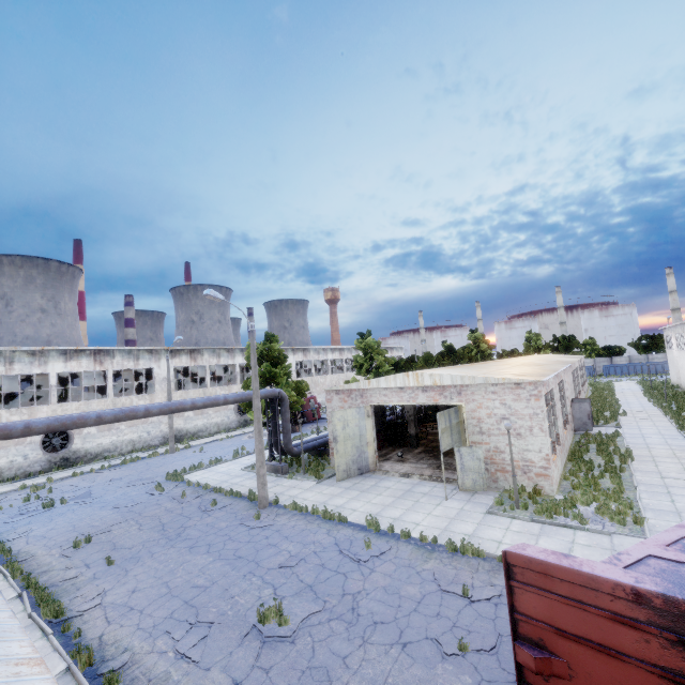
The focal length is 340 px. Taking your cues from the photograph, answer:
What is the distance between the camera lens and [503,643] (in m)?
7.53

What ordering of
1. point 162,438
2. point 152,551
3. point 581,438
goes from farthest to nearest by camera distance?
point 162,438 → point 581,438 → point 152,551

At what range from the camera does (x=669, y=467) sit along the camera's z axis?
17.1 m

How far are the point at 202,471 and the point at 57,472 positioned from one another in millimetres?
13475

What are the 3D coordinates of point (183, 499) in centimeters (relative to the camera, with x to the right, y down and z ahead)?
(-856, 845, 1845)

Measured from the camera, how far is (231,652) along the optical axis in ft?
26.1

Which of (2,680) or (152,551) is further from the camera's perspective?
(152,551)

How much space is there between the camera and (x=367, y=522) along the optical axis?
13508mm

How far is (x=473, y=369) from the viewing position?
20875 millimetres

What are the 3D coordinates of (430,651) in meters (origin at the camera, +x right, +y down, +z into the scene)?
(1.93, 6.77, 7.50)

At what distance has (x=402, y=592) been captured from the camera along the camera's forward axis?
9.50m

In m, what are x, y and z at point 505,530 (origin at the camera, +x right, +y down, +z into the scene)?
(5.89, 6.78, 12.37)

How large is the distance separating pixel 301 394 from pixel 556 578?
68.3 feet

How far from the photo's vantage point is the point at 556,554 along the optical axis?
5328 millimetres

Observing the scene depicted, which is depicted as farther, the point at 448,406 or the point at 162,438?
the point at 448,406

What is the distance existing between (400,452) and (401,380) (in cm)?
628

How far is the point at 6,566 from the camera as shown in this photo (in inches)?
500

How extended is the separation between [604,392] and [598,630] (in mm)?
48767

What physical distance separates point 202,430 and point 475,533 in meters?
32.9

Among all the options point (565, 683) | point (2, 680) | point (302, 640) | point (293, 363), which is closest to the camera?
point (2, 680)

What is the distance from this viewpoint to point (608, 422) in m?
27.5

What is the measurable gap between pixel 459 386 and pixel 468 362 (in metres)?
42.1

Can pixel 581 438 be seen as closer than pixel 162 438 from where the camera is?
Yes
